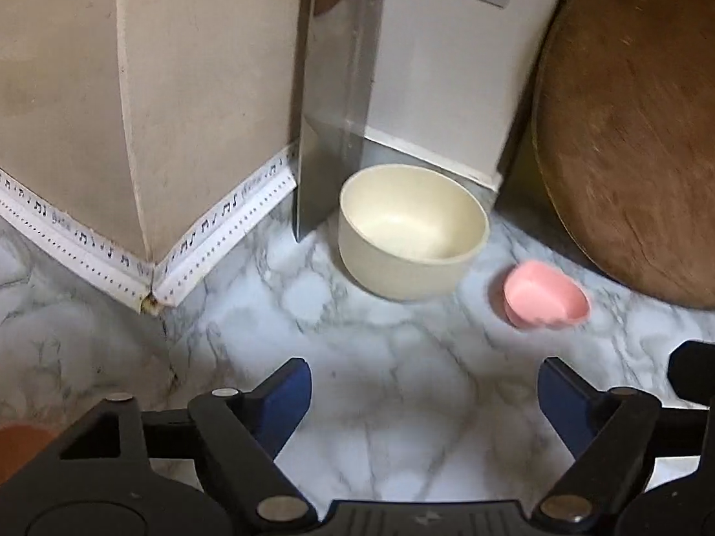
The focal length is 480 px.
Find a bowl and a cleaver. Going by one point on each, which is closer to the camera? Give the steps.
Bowl: pixel (410, 232), depth: about 42.1 cm
Cleaver: pixel (339, 22), depth: about 29.2 cm
Compare the depths: 29.2 < 42.1
Closer to the camera: cleaver
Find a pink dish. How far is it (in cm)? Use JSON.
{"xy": [540, 297], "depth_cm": 38.5}
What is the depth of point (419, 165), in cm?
42.0
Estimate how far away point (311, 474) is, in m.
0.251
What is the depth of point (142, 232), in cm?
22.3
